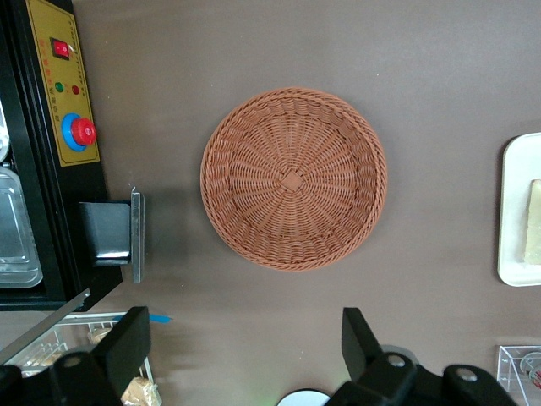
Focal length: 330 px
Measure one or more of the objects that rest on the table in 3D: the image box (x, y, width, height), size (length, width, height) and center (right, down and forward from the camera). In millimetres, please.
- round wicker tray: [200, 88, 187, 184], [282, 281, 58], [35, -34, 541] mm

